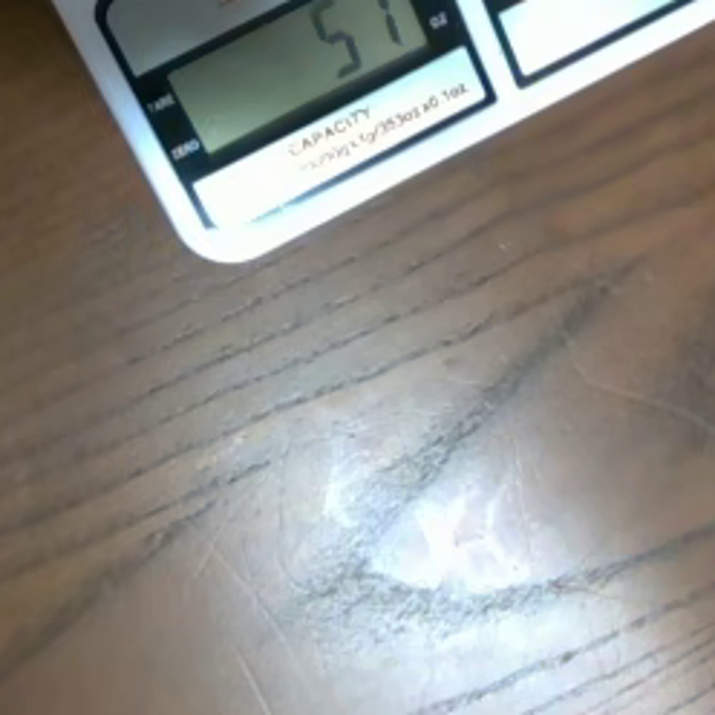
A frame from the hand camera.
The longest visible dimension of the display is 2.0 in.
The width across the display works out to 0.7 in.
